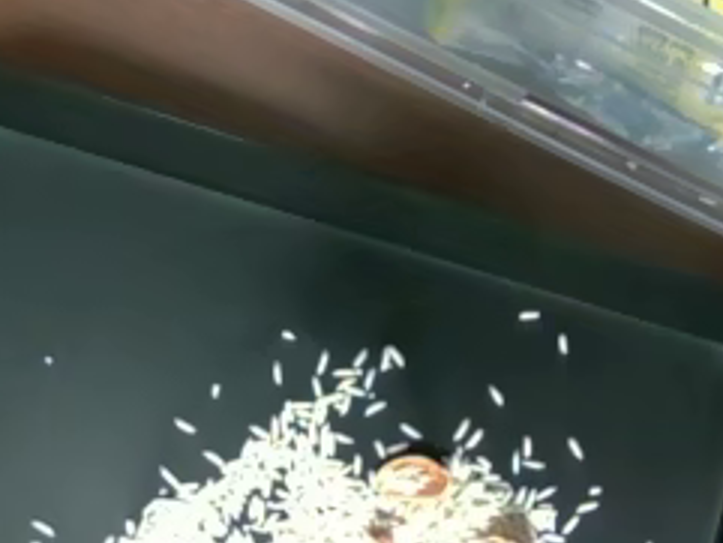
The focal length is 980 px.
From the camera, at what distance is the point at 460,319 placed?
0.286 metres

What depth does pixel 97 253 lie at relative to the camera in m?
0.277

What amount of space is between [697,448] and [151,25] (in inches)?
8.02

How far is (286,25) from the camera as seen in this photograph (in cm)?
29.0

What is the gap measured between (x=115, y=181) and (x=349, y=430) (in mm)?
98

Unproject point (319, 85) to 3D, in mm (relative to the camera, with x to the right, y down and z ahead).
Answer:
(-13, -55, 290)

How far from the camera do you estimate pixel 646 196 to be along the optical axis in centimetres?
29.5

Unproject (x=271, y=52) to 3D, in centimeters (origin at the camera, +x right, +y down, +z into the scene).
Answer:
(-2.7, -6.5, 28.9)

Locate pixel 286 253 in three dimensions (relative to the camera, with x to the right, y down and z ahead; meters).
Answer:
(-0.022, -0.005, 0.282)

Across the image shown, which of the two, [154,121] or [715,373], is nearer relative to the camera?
[154,121]

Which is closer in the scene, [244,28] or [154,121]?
[154,121]

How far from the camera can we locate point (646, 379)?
0.290 m

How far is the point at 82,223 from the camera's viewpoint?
277 mm

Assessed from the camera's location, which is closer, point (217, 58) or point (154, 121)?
point (154, 121)

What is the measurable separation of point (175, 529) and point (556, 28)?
171mm

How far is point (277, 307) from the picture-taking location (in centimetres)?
28.1

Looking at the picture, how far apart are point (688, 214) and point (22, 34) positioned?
0.204 metres

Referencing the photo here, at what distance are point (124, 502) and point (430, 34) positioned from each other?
0.522 feet

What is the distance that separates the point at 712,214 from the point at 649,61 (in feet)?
0.191

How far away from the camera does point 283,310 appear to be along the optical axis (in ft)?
0.921

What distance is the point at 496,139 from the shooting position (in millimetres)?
293
